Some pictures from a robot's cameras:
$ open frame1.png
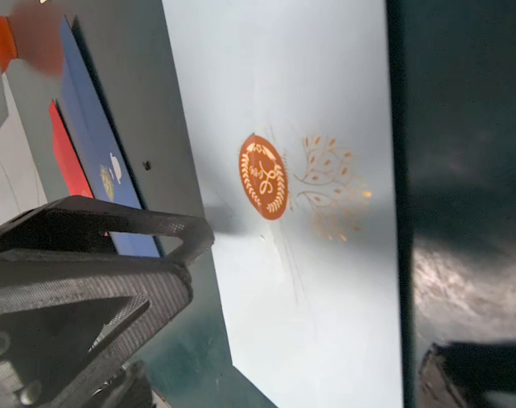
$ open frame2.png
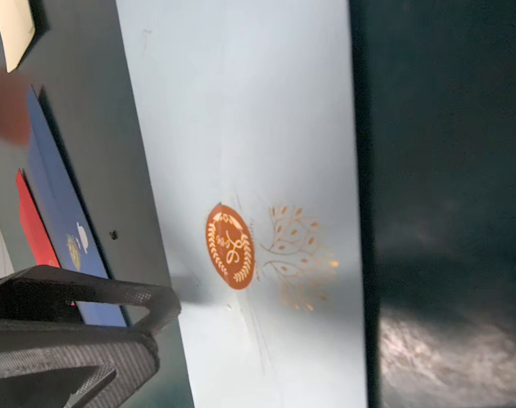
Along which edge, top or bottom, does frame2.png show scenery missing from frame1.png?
Top.

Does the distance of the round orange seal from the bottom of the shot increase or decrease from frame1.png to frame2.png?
Decrease.

